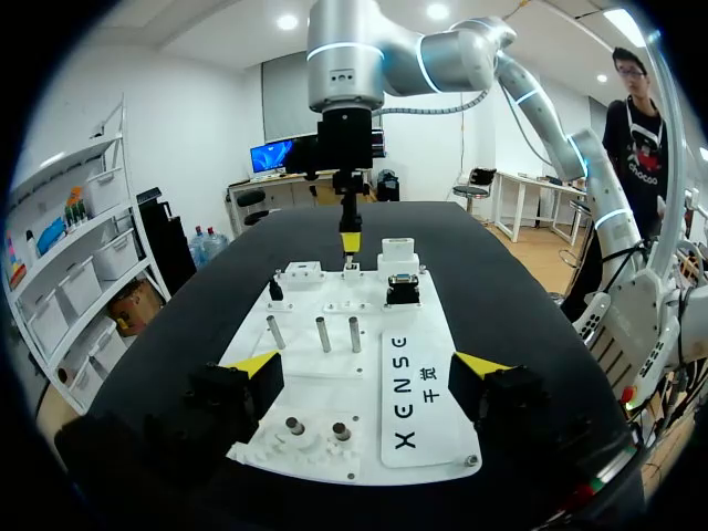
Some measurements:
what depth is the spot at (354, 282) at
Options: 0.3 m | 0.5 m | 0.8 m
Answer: 0.3 m
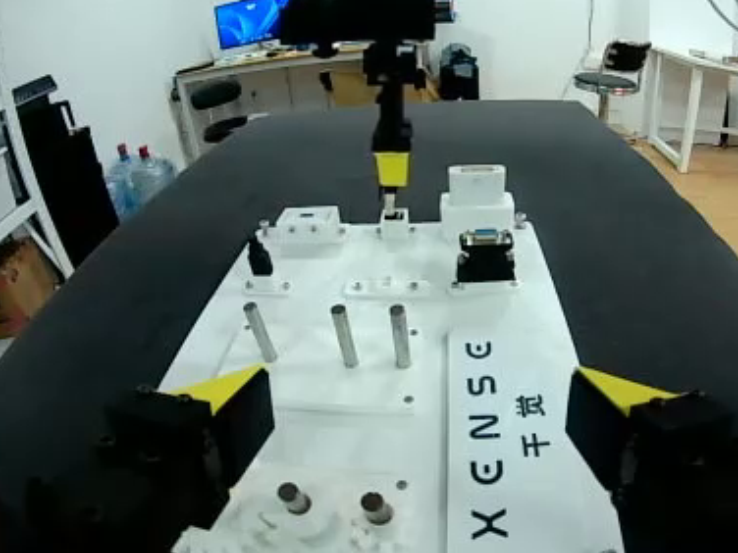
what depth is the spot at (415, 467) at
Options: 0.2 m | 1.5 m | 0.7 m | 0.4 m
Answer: 0.2 m
